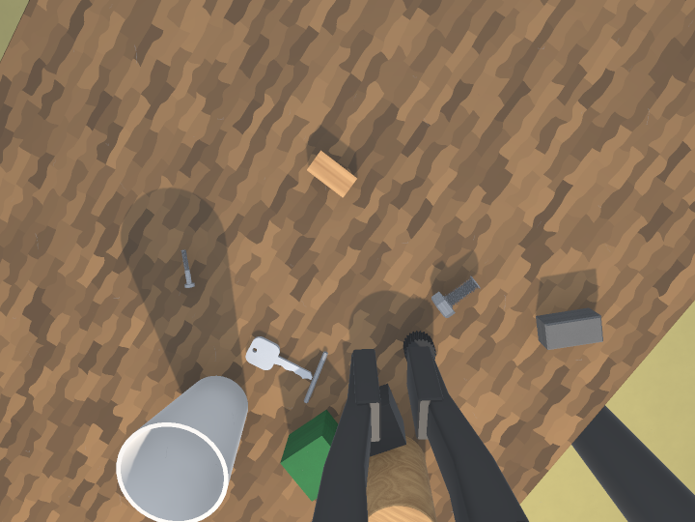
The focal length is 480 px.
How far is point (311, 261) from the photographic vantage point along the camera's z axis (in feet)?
1.24

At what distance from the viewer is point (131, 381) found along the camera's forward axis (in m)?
0.40

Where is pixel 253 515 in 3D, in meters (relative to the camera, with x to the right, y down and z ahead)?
(-0.084, 0.226, 0.423)

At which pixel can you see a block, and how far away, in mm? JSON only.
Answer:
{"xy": [332, 174], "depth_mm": 352}

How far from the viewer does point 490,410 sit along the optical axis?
39.4 cm

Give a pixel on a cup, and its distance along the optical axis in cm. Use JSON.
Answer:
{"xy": [180, 458], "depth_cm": 36.7}

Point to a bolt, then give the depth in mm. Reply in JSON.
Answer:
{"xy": [453, 297], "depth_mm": 364}

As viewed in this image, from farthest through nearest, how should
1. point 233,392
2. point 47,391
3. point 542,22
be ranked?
point 47,391 > point 233,392 > point 542,22

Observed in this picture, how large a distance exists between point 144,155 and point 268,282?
0.14 meters

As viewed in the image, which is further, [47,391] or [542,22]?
[47,391]

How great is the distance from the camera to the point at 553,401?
1.278 ft

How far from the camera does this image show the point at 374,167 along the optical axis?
0.36 metres

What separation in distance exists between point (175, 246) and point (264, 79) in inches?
5.77

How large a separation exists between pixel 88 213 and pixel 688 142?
1.507 ft

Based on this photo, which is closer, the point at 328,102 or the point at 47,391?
the point at 328,102

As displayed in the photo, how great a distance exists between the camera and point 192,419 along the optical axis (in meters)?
0.31

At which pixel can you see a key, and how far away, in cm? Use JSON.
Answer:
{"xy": [271, 358], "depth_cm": 39.0}

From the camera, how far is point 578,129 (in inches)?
13.75

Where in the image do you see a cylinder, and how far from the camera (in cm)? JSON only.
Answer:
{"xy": [400, 486], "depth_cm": 33.3}

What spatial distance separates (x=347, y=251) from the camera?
374 millimetres

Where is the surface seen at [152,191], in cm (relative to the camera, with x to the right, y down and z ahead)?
(-15.3, -5.4, 37.3)

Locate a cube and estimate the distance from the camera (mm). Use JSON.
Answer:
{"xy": [309, 452], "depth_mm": 364}

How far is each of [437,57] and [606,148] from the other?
141 millimetres
